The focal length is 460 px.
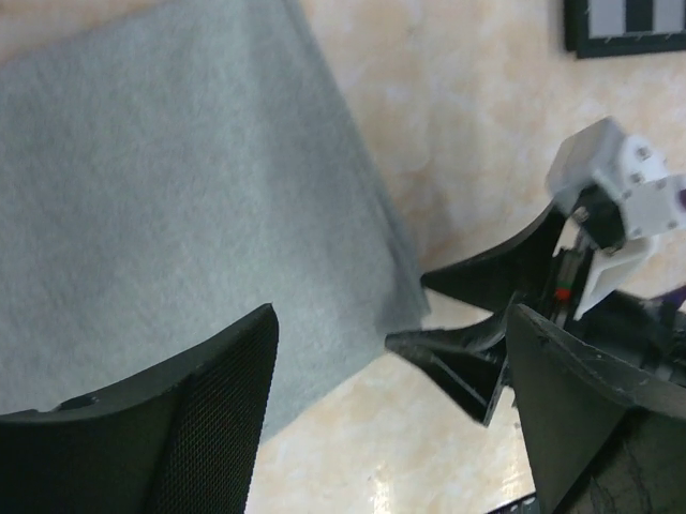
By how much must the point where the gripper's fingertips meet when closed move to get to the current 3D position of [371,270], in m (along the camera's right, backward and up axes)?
(0.004, -0.170, 0.010)

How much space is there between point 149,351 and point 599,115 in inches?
14.94

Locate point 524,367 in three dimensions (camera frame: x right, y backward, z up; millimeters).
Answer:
(50, -123, -31)

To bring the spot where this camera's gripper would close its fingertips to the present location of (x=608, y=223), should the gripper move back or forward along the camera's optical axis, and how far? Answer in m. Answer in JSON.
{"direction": "forward", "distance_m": 0.025}

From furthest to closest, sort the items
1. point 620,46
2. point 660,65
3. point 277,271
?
1. point 660,65
2. point 620,46
3. point 277,271

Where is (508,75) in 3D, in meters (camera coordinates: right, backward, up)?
(0.122, -0.328, 0.133)

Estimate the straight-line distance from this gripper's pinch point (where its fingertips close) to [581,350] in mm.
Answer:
62

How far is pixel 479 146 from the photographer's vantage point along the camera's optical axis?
1.085ft

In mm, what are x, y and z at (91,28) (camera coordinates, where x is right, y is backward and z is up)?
(-123, -242, 113)

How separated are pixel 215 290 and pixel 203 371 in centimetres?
19.7

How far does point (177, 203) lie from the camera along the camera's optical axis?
0.270m

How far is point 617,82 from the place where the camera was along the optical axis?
0.366 m

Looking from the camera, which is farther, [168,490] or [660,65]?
[660,65]

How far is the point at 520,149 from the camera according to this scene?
34.3 centimetres

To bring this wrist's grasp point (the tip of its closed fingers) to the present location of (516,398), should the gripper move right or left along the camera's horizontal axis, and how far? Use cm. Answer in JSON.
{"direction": "right", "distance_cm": 3.5}

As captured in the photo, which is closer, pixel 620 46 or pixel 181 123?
pixel 181 123

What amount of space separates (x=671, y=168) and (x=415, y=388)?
0.323 meters

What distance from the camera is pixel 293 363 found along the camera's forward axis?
1.023ft

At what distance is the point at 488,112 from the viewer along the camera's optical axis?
32.8cm

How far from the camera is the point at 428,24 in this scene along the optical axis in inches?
11.81

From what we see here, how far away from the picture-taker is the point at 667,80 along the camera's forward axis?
0.386m

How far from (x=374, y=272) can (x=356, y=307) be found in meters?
0.027

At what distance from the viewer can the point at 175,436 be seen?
81mm

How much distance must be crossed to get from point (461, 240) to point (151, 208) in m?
0.207

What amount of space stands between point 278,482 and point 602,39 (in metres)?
0.399

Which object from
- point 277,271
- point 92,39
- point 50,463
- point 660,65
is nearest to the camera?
point 50,463

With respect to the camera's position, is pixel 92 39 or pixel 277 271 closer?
pixel 92 39
